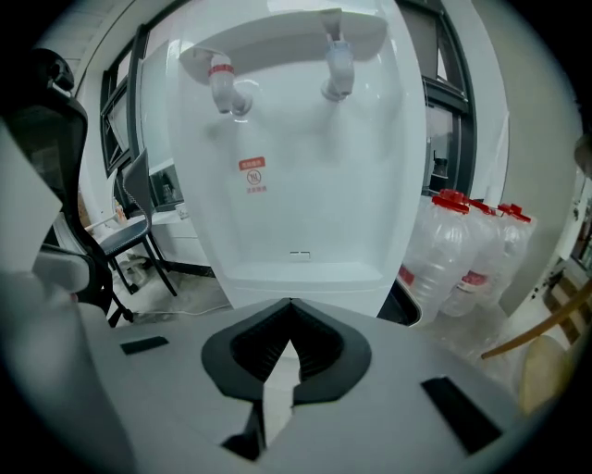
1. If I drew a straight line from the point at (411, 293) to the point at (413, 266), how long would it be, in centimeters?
9.3 cm
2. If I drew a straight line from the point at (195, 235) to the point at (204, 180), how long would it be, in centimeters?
64.7 cm
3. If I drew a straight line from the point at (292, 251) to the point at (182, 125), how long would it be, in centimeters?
22.6 cm
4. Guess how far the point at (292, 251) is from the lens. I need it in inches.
8.3 in
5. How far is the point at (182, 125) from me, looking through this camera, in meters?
0.114 m
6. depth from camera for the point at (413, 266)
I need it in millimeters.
373 mm
